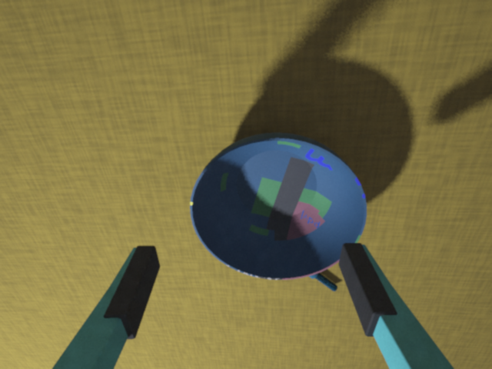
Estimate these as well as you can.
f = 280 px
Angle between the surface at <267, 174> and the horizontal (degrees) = 0
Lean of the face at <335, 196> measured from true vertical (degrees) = 42
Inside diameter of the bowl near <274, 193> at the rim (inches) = 4
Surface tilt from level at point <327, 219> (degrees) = 50
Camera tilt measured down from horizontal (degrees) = 59
